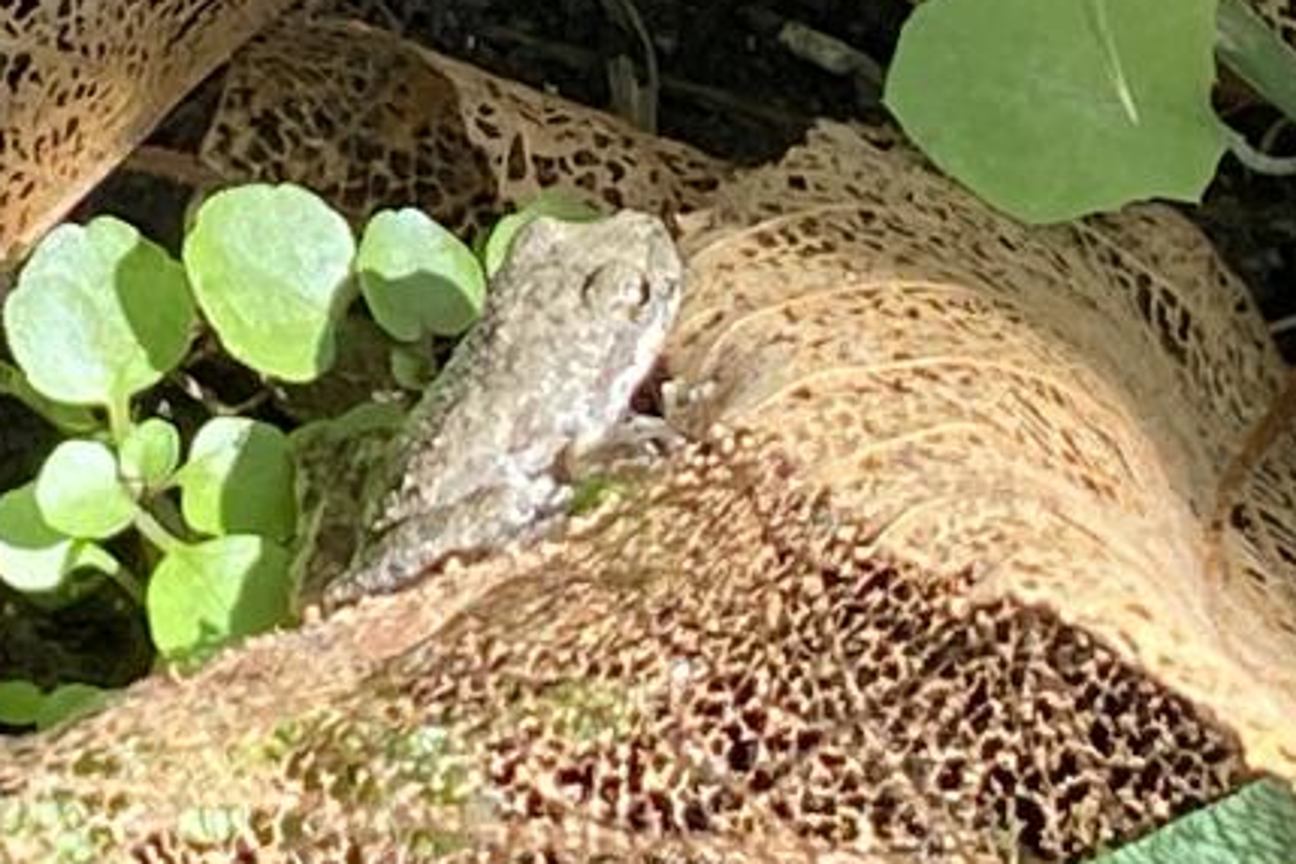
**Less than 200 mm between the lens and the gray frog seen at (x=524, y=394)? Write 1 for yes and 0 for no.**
0

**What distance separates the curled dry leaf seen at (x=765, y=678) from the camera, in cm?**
Maybe 23.4 cm.

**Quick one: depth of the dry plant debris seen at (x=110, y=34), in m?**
Its depth is about 0.259 m.

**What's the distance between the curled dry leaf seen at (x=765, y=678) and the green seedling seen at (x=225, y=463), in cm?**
I'd say 5.1 cm.

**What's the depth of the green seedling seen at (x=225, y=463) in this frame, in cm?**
I'd say 26.8 cm.

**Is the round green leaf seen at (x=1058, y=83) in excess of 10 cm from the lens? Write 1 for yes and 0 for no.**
1

